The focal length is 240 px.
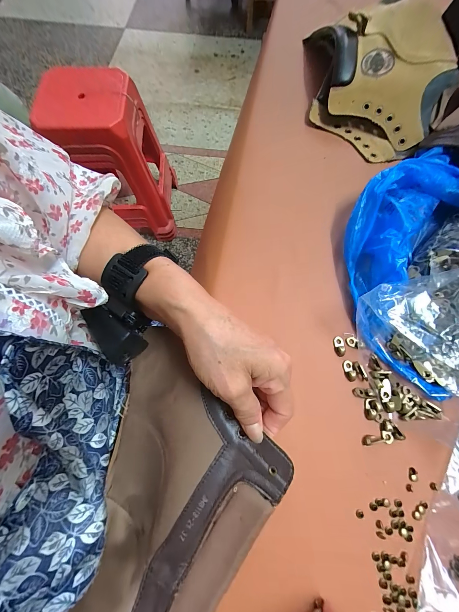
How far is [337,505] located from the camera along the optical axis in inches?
8.16

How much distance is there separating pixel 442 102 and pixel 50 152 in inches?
18.20

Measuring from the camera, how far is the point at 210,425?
0.202 m

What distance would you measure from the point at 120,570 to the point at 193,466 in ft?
0.317

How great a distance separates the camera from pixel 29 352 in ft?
0.491

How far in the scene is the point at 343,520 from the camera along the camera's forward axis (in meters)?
0.204

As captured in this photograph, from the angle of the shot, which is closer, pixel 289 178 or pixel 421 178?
pixel 421 178

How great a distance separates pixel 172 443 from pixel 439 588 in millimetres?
218

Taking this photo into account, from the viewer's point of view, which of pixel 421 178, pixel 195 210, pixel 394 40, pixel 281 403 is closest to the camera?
pixel 281 403

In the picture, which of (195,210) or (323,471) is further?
(195,210)

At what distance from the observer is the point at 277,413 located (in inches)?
7.39

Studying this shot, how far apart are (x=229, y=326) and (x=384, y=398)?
16.4 cm

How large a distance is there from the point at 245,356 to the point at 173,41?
8.049 ft

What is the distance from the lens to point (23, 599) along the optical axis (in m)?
0.137

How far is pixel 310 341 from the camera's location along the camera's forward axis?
0.823 ft

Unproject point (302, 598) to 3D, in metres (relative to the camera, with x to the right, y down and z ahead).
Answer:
(0.053, 0.212, 0.190)

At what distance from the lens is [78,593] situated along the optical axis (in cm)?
16.8

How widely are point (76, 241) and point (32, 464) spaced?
163mm

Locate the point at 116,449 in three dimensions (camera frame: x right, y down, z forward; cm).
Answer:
(-10.6, 13.5, 23.9)

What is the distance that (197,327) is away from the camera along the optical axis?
0.558 feet

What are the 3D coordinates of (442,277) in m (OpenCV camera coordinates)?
(0.217, -0.030, 0.248)

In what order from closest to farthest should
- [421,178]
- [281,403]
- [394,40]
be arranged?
[281,403]
[421,178]
[394,40]

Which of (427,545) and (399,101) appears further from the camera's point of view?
(399,101)
